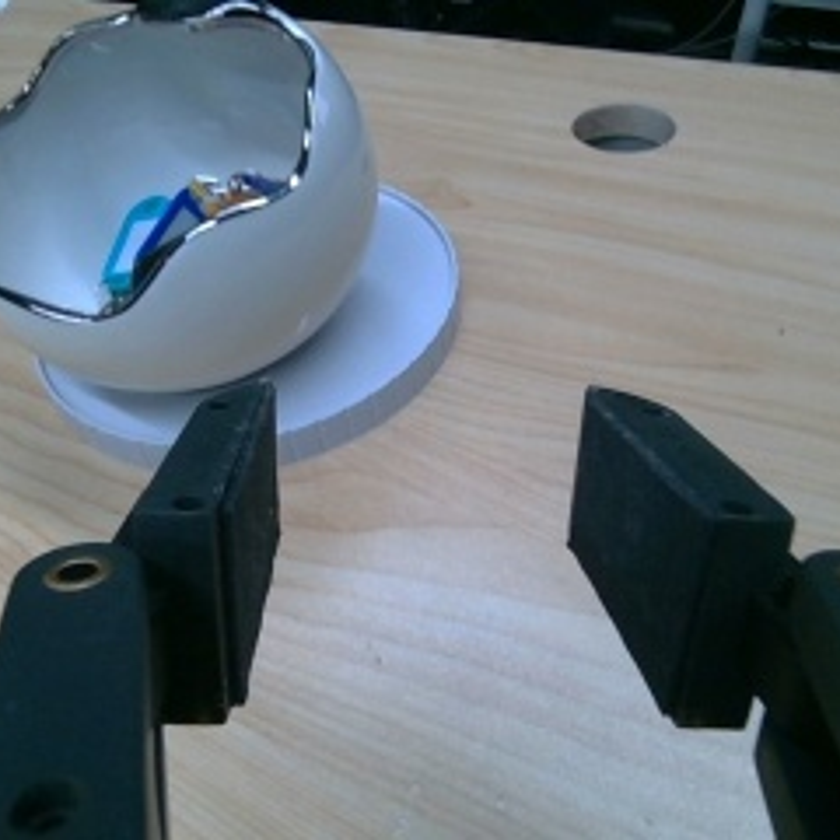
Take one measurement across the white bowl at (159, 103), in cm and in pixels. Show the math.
True size: about 12.2 cm
Edges: (26, 344), (320, 50)
Size in pixels = sqrt((320 - 26)^2 + (344 - 50)^2) = 416 px
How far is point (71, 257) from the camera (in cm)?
29.0
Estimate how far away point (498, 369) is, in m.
0.276
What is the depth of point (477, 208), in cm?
34.7
